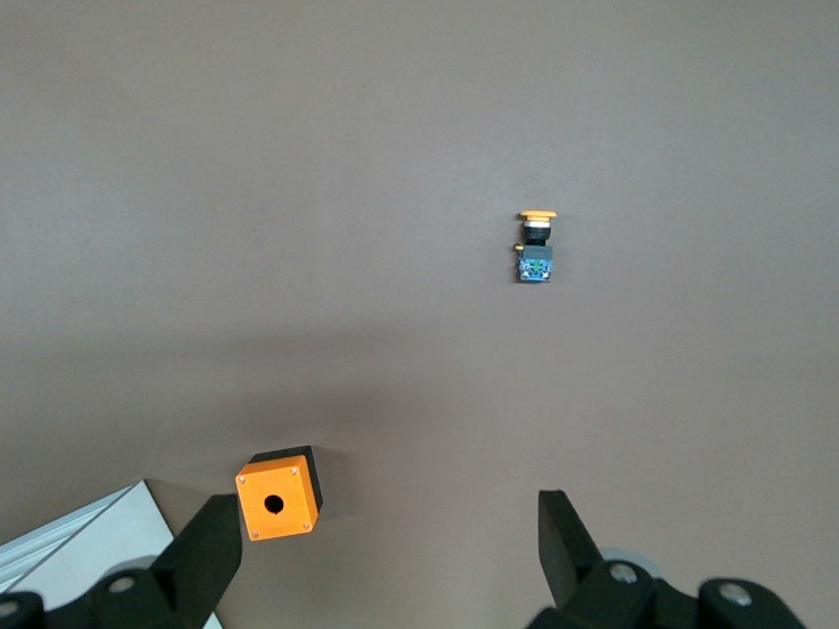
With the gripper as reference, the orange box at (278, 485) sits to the left.
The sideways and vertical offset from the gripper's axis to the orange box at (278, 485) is 142 mm to the left and 167 mm down.
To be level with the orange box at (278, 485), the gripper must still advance 369 mm.
